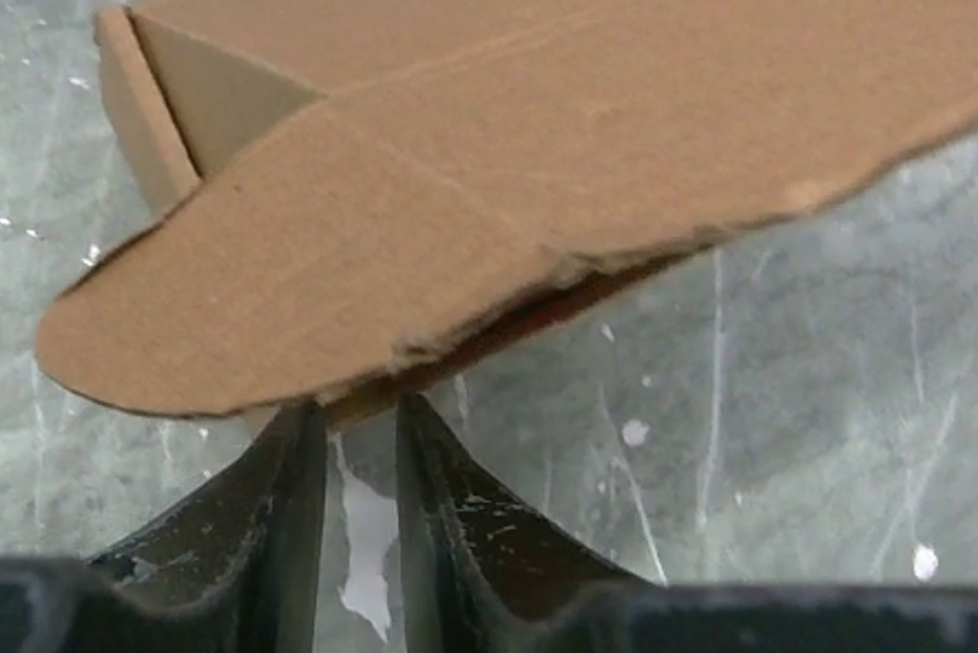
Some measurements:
Right or left: which way to slide the gripper toward the larger carton located at [806, 23]? Return JSON.
Answer:
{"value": "right"}
